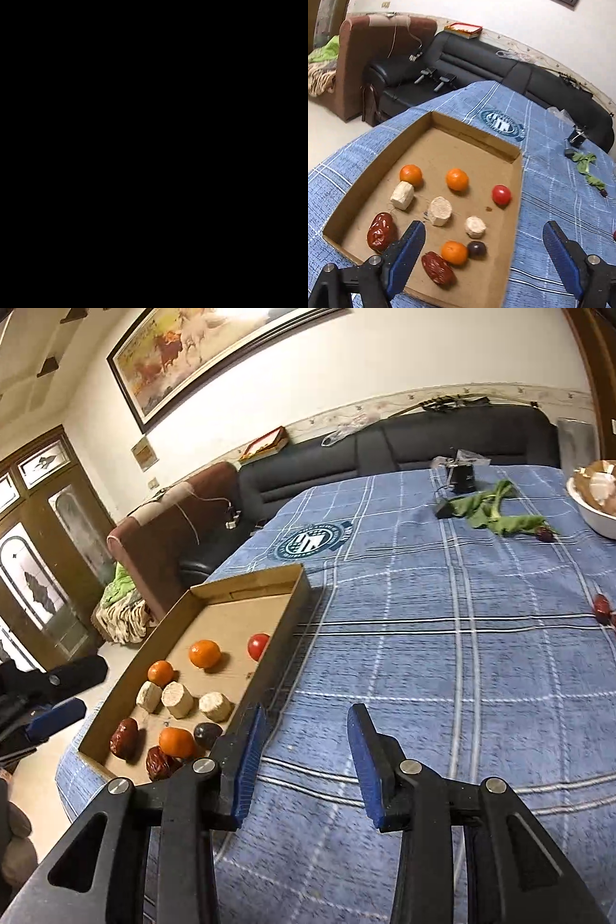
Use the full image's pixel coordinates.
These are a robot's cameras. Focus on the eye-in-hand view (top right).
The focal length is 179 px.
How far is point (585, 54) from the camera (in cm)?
111.9
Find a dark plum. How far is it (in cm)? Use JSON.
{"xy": [477, 249], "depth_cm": 20.5}
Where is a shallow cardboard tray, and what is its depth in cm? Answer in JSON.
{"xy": [514, 202], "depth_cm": 27.1}
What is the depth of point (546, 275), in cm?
23.2
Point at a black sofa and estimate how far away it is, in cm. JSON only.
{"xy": [486, 63], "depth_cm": 124.3}
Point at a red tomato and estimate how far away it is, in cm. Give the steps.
Pixel: (501, 195)
Edges: (495, 204), (507, 187)
Size in pixels = √((507 - 495)² + (204 - 187)²) = 21 px
Real size ≈ 3.3 cm
Distance = focal length × real size / size in pixels = 179 × 3.3 / 21 = 28.1 cm
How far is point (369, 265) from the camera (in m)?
0.067
